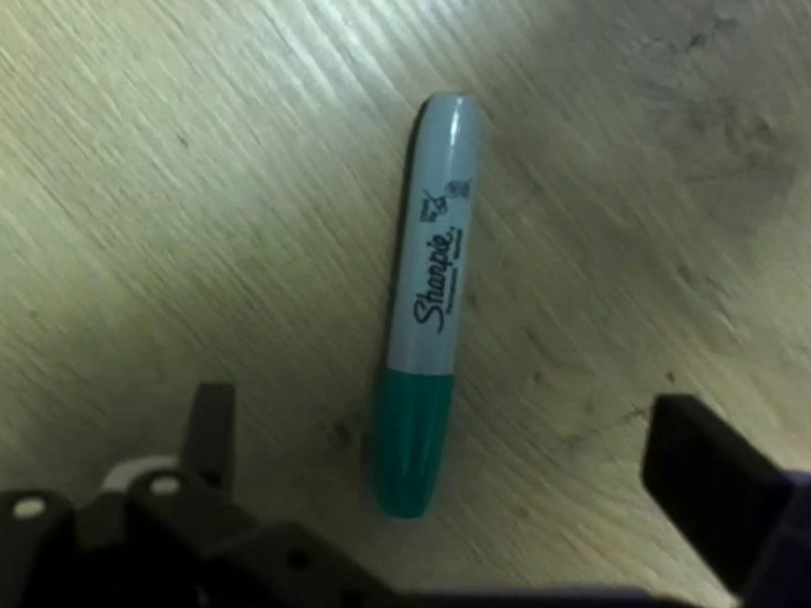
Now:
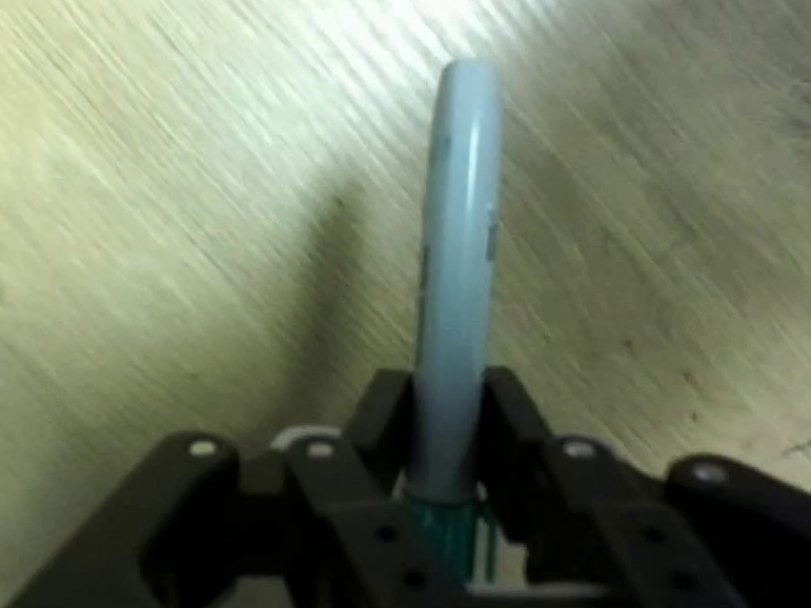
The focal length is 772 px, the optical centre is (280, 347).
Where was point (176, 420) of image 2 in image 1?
[13, 358]
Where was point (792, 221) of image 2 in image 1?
[639, 183]
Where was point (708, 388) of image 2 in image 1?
[552, 349]
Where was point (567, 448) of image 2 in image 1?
on the gripper
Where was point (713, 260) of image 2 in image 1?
[560, 219]
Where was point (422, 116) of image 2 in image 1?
[267, 56]
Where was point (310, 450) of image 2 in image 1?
on the gripper
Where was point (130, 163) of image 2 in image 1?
out of view
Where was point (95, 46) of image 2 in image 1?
out of view
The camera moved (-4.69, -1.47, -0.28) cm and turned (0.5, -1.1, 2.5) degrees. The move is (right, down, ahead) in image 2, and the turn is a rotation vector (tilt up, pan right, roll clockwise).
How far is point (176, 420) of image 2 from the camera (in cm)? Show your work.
Match in image 1: (13, 358)
Lens distortion: small
Corrected for the turn = (13, 358) rotated by (-0.5, 1.1, -2.5) degrees = (30, 376)
Shift in x = 30 - 176 = -146 px
Pixels from centre = 30 - 280 = -250 px
Depth = (focal length × move right - pixels from centre × move ahead) / shift = (772 × (-4.69) - (-250) × (-0.28)) / (-146) = (-3620.68 - 70) / (-146) = -3690.68 / (-146) = 25.3 cm
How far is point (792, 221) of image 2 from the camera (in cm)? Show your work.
Match in image 1: (639, 183)
Lens distortion: small
Corrected for the turn = (639, 183) rotated by (-0.5, 1.1, -2.5) degrees = (649, 173)
Shift in x = 649 - 792 = -143 px
Pixels from centre = 649 - 280 = 369 px
Depth = (focal length × move right - pixels from centre × move ahead) / shift = (772 × (-4.69) - 369 × (-0.28)) / (-143) = (-3620.68 - (-103.32)) / (-143) = -3517.36 / (-143) = 24.6 cm
